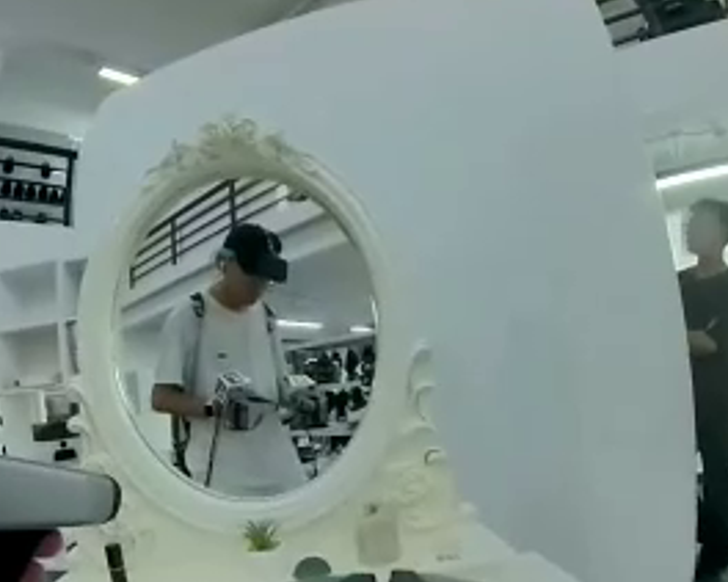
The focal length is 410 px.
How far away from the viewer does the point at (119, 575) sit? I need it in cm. Looks like 47.6 centimetres.
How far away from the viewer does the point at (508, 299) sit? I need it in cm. Looks like 84.9 centimetres.
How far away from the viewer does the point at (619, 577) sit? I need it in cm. Looks like 63.2 centimetres.
